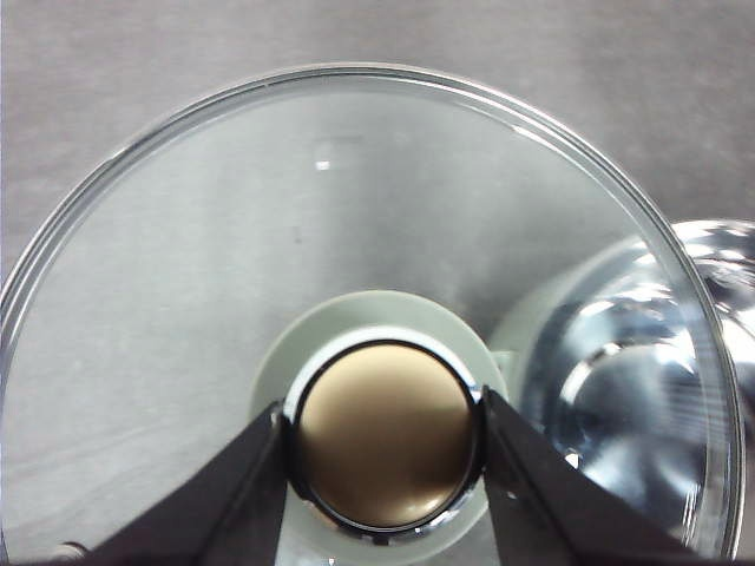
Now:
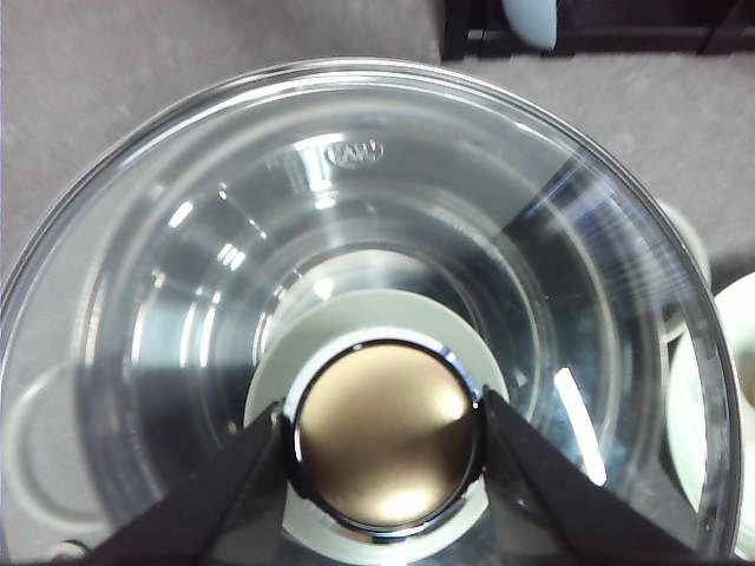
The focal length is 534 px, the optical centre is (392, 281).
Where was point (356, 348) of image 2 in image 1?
moved
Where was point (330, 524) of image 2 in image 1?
moved
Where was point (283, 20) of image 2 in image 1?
[648, 135]
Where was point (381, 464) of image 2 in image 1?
moved
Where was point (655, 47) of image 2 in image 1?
out of view
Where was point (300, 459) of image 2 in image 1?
moved
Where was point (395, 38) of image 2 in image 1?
[736, 184]
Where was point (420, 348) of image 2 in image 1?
moved
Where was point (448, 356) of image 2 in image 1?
moved
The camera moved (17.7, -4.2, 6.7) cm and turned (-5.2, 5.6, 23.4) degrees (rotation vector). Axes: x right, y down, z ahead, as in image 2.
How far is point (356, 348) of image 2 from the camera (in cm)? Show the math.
In image 1: it moved, so can't triangulate
Estimated depth: about 11.1 cm
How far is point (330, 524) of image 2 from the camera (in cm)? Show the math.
In image 1: it moved, so can't triangulate
Estimated depth: about 10.7 cm
